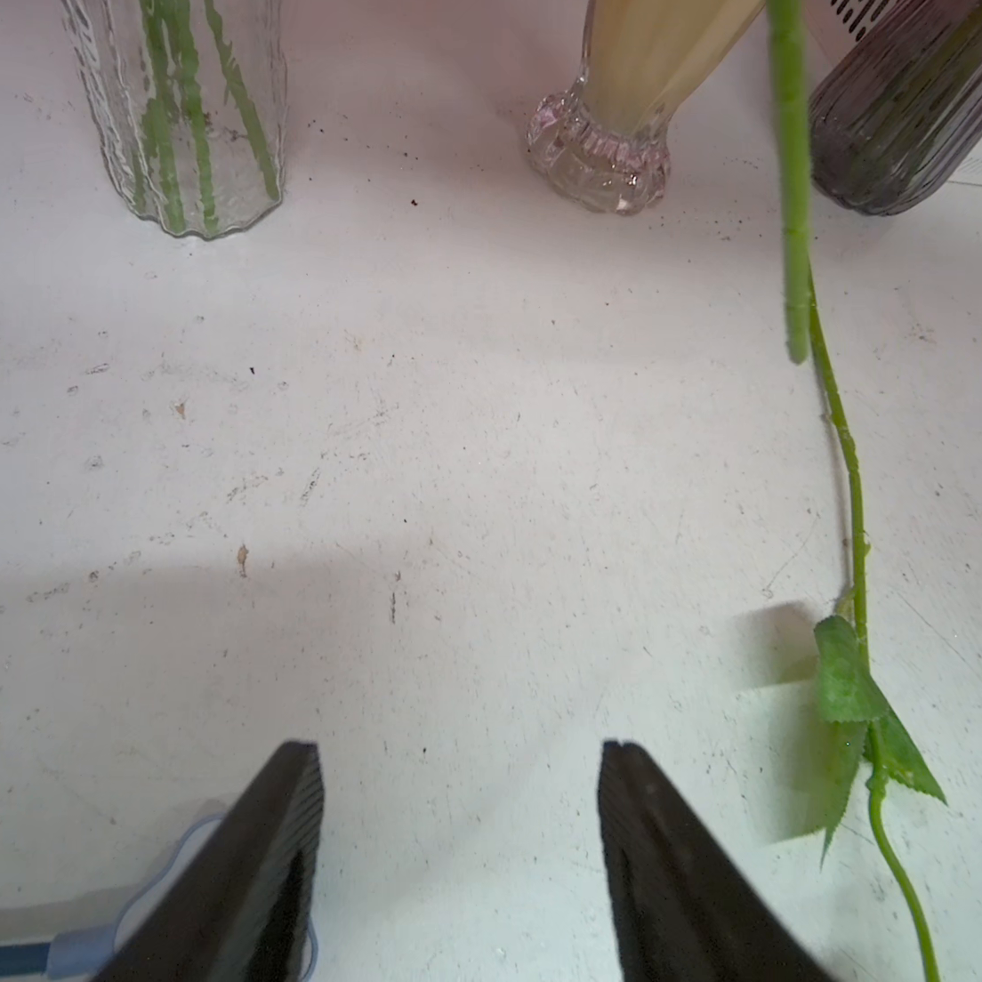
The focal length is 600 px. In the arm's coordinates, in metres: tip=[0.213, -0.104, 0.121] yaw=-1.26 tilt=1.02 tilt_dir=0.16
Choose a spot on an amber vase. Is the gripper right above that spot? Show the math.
Amber vase: pixel (646, 55)
Where the gripper would land: (372, 796)
Error right in the picture ≈ 0.100 m
Error up in the picture ≈ 0.287 m
Picture right, in the arm's axes = (cos(yaw), sin(yaw)) = (cos(-1.26), sin(-1.26)) = (0.306, -0.952)
Picture up, in the arm's axes = (-sin(yaw), cos(yaw)) = (0.952, 0.306)
Move = error right × picture right + error up × picture up = 0.100 × (0.306, -0.952) + 0.287 × (0.952, 0.306) = (0.304, -0.007) m
Goal = tip + move = (0.213, -0.104) + (0.304, -0.007) = (0.517, -0.111) m
Length of the move = √(0.304² + (-0.007)²) = 0.304 m
Lined up (within 0.02 m)? 0.304 ≥ 0.02, so no
